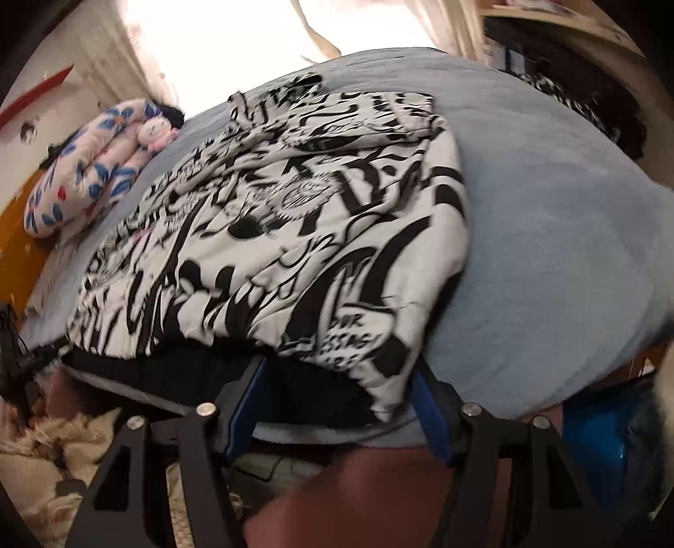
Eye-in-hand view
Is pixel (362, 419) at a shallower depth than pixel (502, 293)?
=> yes
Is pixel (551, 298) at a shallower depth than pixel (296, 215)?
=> yes
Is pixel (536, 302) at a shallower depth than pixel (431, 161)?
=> yes
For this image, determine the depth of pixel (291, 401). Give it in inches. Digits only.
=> 4.1
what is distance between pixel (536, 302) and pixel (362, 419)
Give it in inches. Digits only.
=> 4.0
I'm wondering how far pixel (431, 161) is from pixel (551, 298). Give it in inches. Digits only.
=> 4.5
